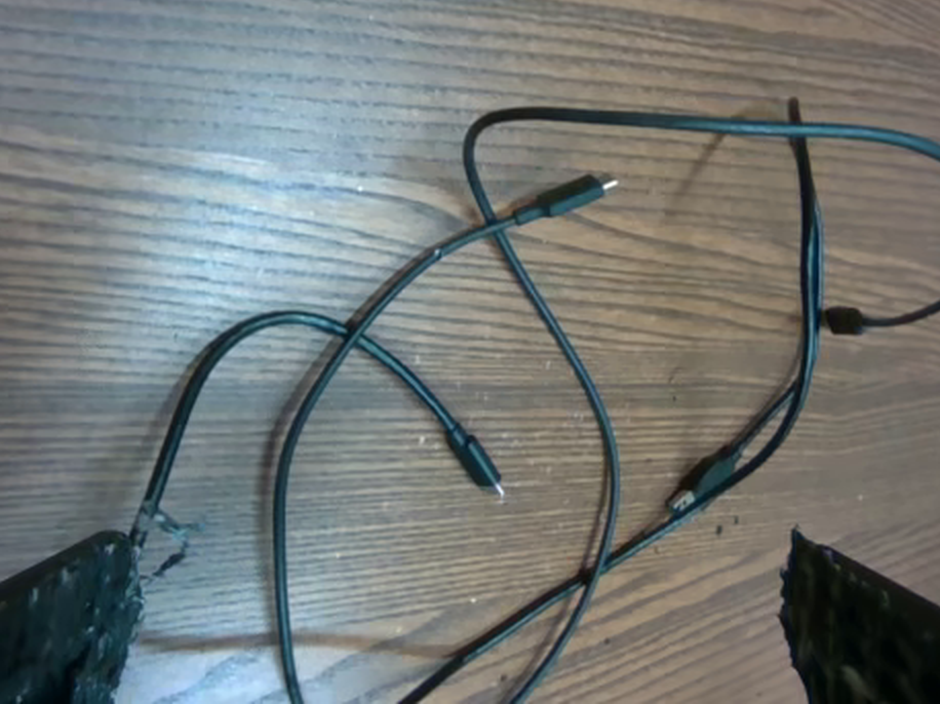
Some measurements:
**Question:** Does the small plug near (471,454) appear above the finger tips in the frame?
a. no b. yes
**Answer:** b.

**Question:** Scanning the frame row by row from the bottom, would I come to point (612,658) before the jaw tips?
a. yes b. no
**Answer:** a.

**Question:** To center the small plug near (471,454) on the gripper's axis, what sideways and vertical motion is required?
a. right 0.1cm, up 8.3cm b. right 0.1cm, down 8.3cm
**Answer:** b.

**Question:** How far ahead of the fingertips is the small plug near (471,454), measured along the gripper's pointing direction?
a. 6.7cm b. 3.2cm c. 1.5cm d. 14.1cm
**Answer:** d.

